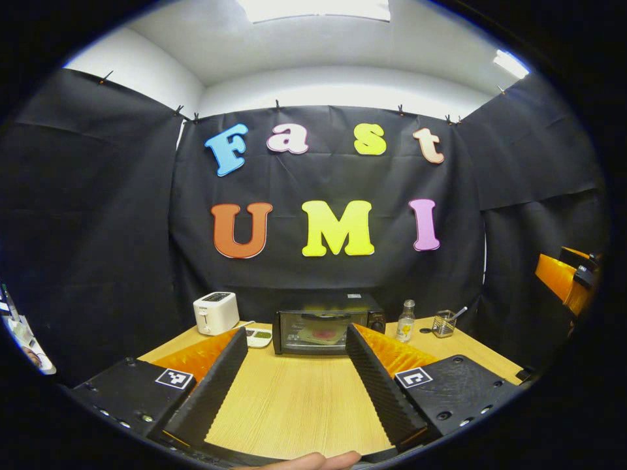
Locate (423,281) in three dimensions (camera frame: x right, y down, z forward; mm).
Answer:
(538, 248, 892)

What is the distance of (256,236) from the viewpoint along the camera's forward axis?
0.956m

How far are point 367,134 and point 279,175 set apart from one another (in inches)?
22.08

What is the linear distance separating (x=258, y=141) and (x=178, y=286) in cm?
97.1

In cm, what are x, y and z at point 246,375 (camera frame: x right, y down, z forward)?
(-17.3, 43.6, 42.4)

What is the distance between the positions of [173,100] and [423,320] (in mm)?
2231

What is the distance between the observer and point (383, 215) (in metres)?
0.958

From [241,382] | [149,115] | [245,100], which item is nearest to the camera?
[241,382]

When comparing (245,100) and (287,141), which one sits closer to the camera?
(287,141)

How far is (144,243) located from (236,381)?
0.768 meters

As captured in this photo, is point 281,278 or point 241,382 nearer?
point 241,382

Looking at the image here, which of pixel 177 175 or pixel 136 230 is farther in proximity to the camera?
pixel 177 175

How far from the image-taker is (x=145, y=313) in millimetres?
664

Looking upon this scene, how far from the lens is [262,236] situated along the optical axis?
37.74 inches

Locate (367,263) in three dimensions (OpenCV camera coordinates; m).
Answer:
(0.251, 0.147, 0.936)

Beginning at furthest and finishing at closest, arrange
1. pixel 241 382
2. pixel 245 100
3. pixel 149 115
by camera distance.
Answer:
pixel 245 100
pixel 149 115
pixel 241 382

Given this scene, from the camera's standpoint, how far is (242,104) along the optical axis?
1249 millimetres

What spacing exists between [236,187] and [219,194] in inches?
3.74

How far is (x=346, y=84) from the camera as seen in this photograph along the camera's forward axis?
4.032 feet

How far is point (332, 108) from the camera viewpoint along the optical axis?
1014 mm

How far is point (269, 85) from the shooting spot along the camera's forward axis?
1279 millimetres

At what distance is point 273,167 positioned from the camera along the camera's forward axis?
3.221ft

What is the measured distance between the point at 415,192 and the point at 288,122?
0.803m
